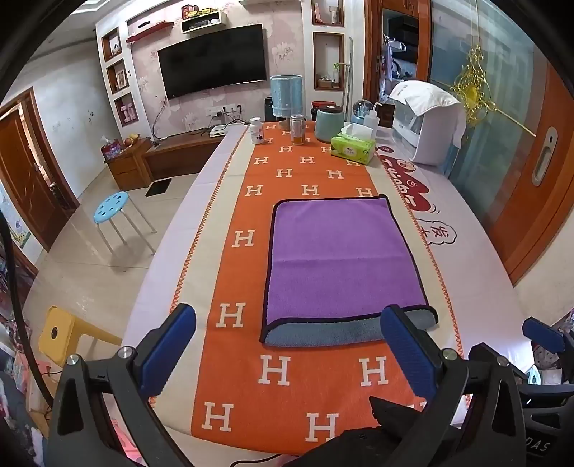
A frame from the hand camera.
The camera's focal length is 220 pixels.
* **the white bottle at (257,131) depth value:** 75 cm
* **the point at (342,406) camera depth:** 24 cm
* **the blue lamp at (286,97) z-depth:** 75 cm
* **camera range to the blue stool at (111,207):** 110 cm
